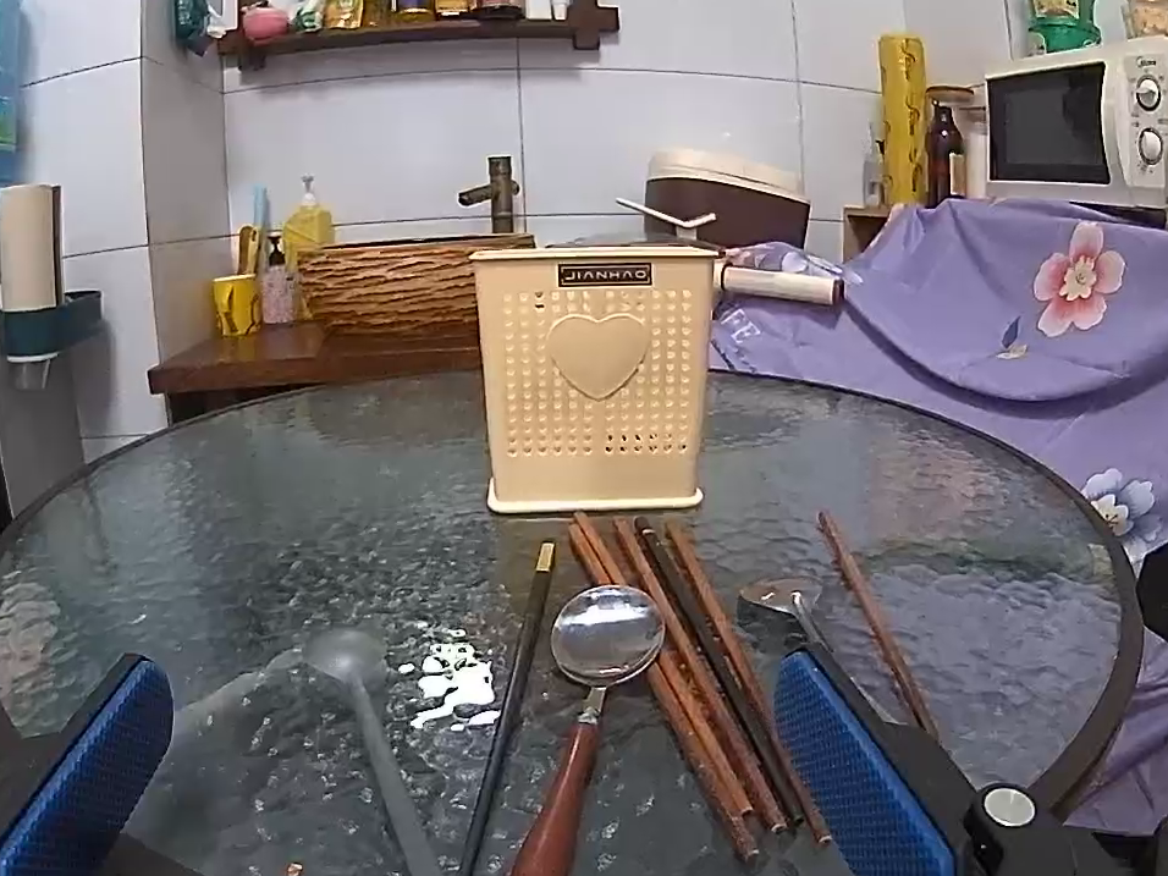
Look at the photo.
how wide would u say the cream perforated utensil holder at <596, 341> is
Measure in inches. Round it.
Somewhere near 5 in.

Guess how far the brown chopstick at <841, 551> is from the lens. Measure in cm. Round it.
Close to 37 cm.

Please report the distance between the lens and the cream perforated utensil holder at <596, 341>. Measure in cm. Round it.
Roughly 42 cm.

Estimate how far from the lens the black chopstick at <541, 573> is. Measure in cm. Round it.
Close to 37 cm.

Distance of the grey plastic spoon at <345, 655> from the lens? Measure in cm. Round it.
31 cm or so.

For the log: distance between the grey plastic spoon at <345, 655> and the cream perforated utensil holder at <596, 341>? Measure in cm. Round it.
They're about 22 cm apart.

